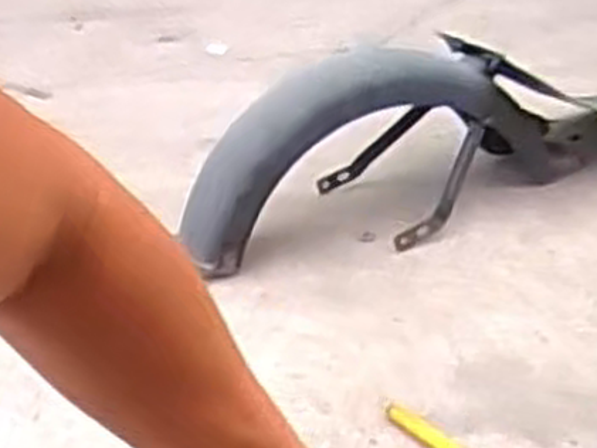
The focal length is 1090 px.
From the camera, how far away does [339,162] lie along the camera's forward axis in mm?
1252

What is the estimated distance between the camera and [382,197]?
1.24 meters

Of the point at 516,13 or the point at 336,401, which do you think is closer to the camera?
the point at 336,401

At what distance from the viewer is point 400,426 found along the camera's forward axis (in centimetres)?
82.3

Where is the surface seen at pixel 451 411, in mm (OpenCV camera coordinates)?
(117, 144, 842)

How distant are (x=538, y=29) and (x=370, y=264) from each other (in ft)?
2.66

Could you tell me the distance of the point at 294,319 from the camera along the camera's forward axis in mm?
1001

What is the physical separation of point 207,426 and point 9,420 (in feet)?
1.52

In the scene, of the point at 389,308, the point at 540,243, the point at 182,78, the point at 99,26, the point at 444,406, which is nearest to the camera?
the point at 444,406

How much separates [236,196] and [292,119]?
9.6 cm

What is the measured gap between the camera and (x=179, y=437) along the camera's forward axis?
19.10 inches

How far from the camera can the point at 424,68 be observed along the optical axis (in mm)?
1104

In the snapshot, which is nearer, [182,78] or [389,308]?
[389,308]

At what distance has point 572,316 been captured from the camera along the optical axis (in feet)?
3.10

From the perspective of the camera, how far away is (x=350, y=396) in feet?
2.87

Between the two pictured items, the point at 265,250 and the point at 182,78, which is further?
the point at 182,78

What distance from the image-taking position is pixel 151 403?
47.3 centimetres

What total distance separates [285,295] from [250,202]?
104mm

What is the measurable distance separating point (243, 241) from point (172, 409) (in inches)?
24.20

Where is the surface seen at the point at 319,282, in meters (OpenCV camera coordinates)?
(0.020, 0.057, 1.058)

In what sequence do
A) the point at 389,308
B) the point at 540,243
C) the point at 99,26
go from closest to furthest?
the point at 389,308
the point at 540,243
the point at 99,26

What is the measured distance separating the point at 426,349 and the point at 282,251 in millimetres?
269

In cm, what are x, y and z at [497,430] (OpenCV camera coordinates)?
(14.7, 15.3, 81.5)
